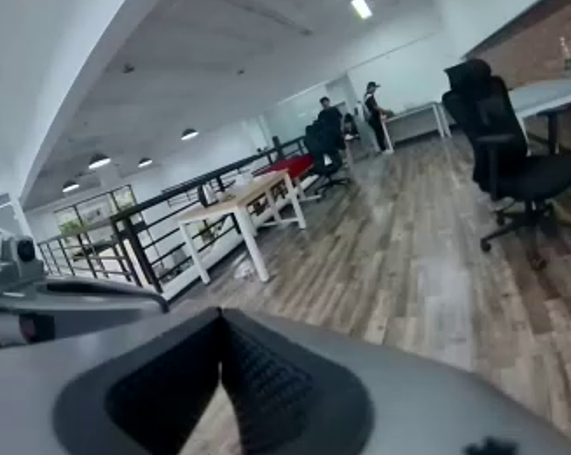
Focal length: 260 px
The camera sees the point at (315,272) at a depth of 2.16 m.
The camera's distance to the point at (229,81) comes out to 3.87 m.
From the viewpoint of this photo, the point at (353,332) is 1.48 m away.
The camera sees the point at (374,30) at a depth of 3.55 m.
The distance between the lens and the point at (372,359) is 0.08 m.
